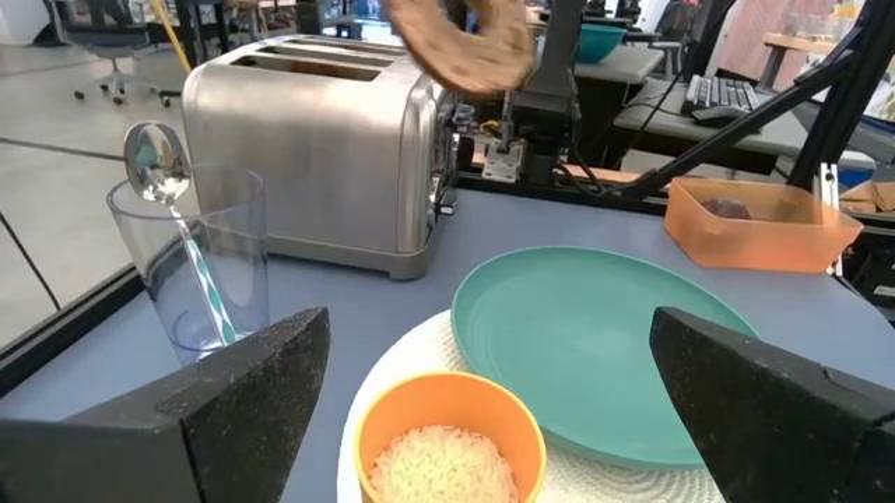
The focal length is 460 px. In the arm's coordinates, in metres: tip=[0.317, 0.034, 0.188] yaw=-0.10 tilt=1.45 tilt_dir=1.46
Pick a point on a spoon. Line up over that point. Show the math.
Spoon: pixel (157, 158)
Where the gripper would land: below the image
Error right in the image ≈ -0.190 m
Error up in the image ≈ 0.182 m
Image right, in the arm's axes = (cos(yaw), sin(yaw)) = (cos(-0.10), sin(-0.10)) = (0.995, -0.100)
Image up, in the arm's axes = (-sin(yaw), cos(yaw)) = (0.100, 0.995)
Move = error right · image right + error up · image up = -0.190 · (0.995, -0.100) + 0.182 · (0.100, 0.995) = (-0.171, 0.200) m
New position = tip + move = (0.317, 0.034) + (-0.171, 0.200) = (0.146, 0.234) m
Distance to move = √((-0.171)² + 0.200²) = 0.263 m
Lined up before the move (within 0.02 m)? 0.263 ≥ 0.02, so no
